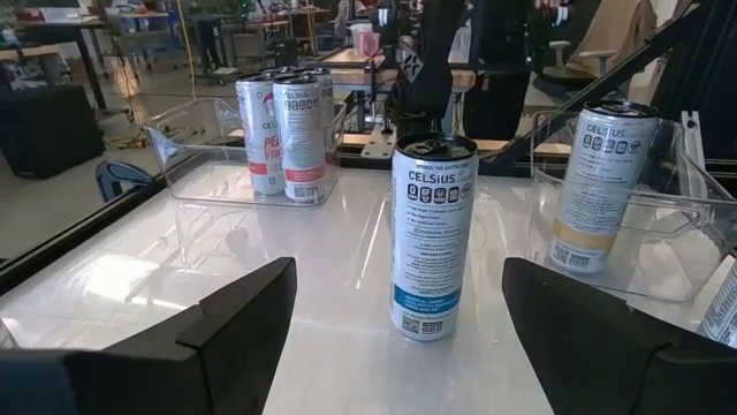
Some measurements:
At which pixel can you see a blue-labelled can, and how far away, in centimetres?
[428, 235], 25 cm

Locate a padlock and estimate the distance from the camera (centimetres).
Not visible

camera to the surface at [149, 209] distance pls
Around 51 cm

